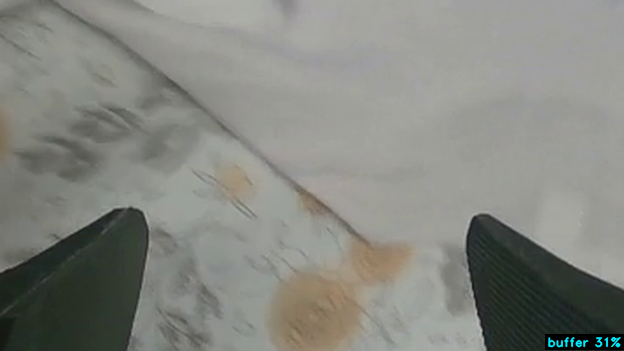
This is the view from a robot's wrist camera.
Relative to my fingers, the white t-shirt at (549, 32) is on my right.
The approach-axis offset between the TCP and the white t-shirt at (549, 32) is 15.8 centimetres.
